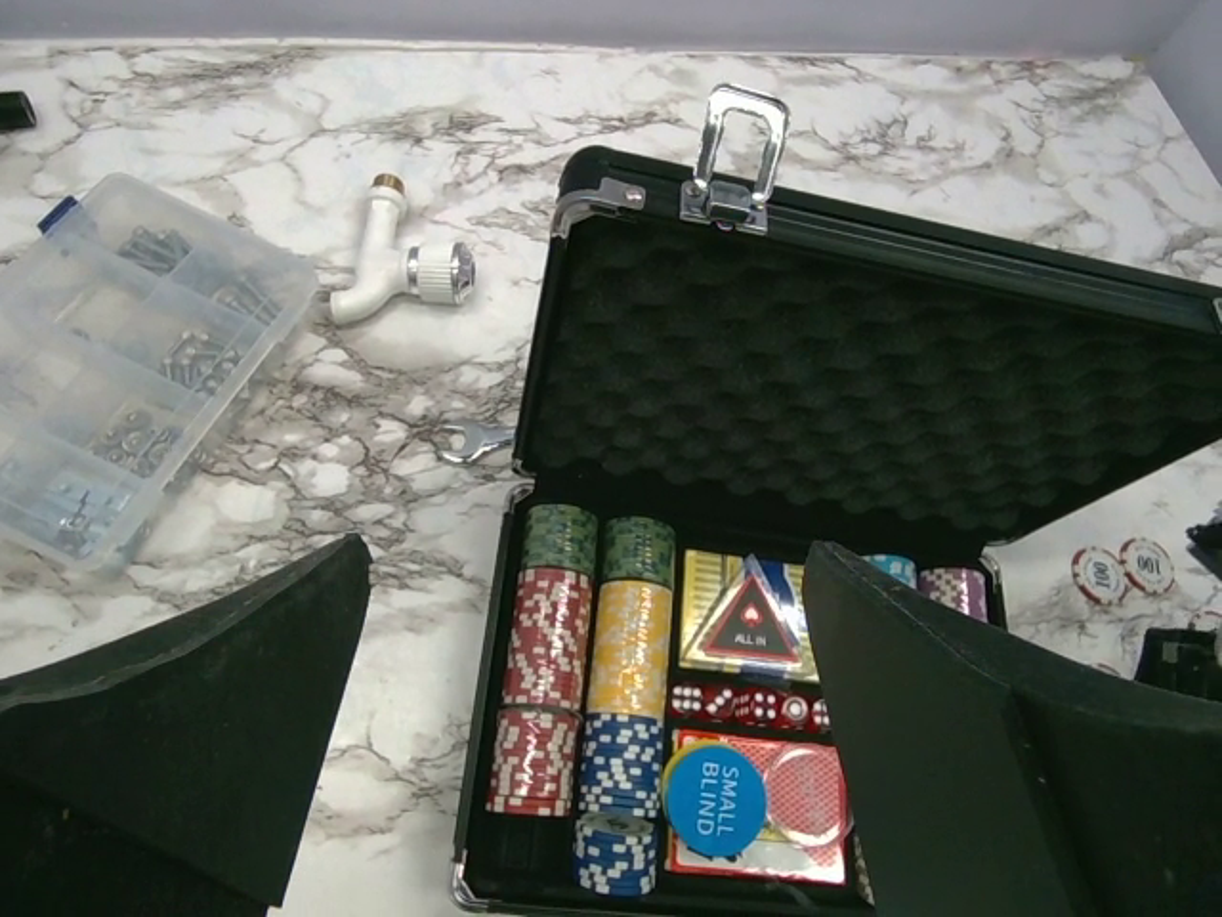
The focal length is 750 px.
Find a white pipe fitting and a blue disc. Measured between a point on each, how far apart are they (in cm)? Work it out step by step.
White pipe fitting: pixel (430, 272), depth ≈ 45.5 cm
Blue disc: pixel (715, 791), depth ≈ 36.1 cm
Gap in the image plane ≈ 32.0 cm
Depth gap = 45.5 − 36.1 = 9.4 cm
Straight-line distance = √(gap in the image plane² + depth gap²) = √(32.0² + 9.4²) = 33.4 cm
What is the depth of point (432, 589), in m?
0.413
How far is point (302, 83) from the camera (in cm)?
53.4
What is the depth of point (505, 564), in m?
0.391
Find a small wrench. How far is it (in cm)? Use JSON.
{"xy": [482, 438], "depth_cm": 45.1}
